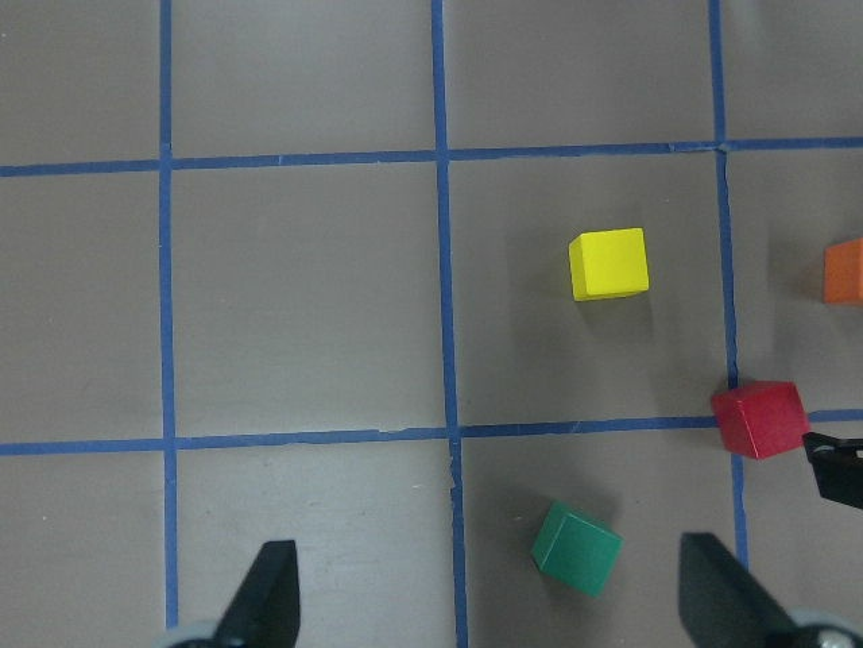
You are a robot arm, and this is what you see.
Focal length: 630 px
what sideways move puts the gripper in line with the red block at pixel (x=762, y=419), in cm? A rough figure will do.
right 24 cm

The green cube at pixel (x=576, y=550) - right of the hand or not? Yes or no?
yes

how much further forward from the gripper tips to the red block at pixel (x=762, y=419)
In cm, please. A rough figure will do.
32 cm

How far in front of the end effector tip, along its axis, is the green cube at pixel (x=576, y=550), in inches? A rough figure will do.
12 in

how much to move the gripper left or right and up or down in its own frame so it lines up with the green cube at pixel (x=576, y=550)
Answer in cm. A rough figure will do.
right 9 cm, down 15 cm

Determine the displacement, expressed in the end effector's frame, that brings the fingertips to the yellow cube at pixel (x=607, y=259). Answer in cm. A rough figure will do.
right 12 cm, up 7 cm, forward 34 cm

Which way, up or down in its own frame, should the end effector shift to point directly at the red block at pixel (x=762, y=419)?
down

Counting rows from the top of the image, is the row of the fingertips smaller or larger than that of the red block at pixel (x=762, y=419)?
larger

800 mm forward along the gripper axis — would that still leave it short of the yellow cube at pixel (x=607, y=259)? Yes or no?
no

